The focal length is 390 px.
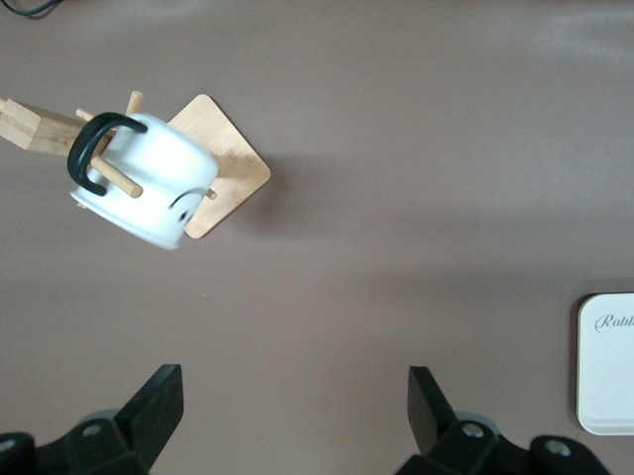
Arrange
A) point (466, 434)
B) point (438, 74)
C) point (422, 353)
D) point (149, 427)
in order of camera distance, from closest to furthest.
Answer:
1. point (466, 434)
2. point (149, 427)
3. point (438, 74)
4. point (422, 353)

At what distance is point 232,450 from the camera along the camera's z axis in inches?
24.76

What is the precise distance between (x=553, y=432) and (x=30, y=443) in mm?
706

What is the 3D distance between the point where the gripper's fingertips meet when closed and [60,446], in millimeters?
86

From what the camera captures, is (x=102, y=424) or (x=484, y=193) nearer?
(x=102, y=424)

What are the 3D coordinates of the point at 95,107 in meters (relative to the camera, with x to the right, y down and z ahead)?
(-0.345, -0.207, 0.585)

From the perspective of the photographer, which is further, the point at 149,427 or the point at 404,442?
the point at 404,442

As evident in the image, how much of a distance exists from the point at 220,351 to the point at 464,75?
0.557 m

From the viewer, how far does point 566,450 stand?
92mm

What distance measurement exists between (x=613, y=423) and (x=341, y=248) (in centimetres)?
49.6

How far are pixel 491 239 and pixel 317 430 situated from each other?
15.98 inches

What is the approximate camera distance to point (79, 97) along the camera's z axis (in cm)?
58.5

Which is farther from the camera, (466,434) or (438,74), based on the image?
(438,74)

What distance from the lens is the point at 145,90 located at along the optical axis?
57.8 cm

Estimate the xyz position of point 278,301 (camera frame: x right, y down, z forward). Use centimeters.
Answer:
(-6.4, 9.3, 59.8)

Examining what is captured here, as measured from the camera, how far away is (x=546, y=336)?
22.81 inches

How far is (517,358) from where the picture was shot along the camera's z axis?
586mm

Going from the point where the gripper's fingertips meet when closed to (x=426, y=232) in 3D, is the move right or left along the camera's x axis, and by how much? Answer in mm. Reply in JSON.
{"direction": "right", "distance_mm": 169}

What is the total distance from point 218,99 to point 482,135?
0.393 m

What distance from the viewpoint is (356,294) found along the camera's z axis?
590 millimetres

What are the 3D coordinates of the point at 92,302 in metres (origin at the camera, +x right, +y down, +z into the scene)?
(-0.368, 0.098, 0.617)

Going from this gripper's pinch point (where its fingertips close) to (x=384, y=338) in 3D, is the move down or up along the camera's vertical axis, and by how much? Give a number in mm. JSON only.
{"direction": "down", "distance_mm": 88}

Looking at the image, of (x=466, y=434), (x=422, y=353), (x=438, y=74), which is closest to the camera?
(x=466, y=434)

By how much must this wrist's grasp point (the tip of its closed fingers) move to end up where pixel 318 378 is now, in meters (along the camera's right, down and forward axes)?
(0.008, 0.155, 0.443)

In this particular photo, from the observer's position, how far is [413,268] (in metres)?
0.581

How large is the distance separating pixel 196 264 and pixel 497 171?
1.560ft

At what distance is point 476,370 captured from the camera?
59.1 centimetres
